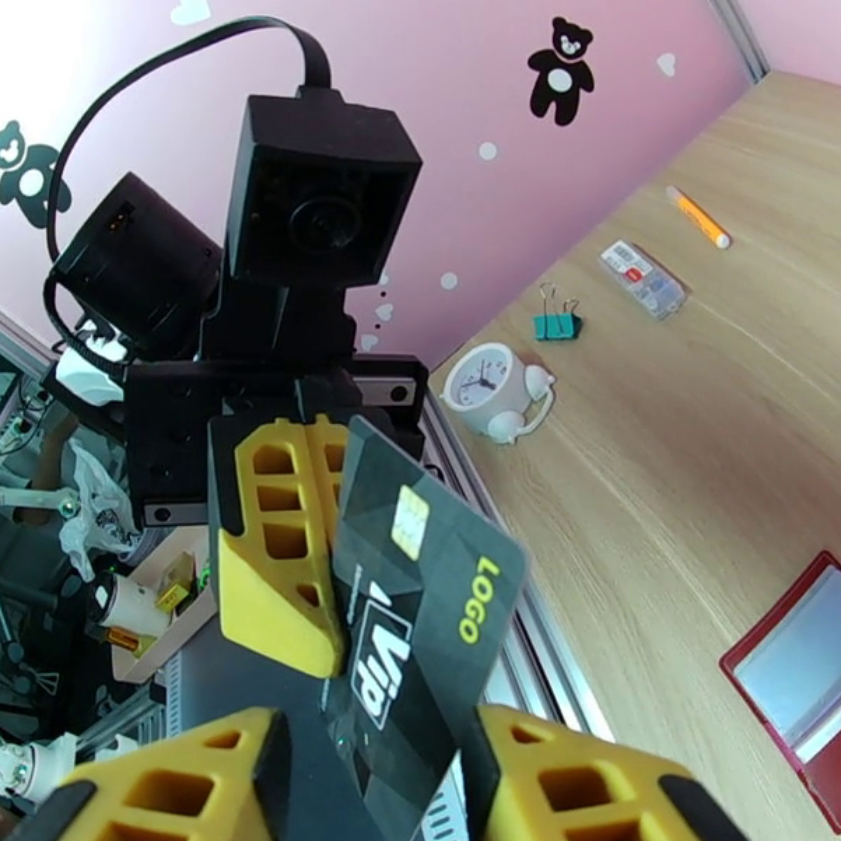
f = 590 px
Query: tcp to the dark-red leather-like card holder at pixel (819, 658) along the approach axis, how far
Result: 4.1 in
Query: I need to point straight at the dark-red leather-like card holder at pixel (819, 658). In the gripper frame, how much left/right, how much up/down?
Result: 10.5 in right, 5.7 in down
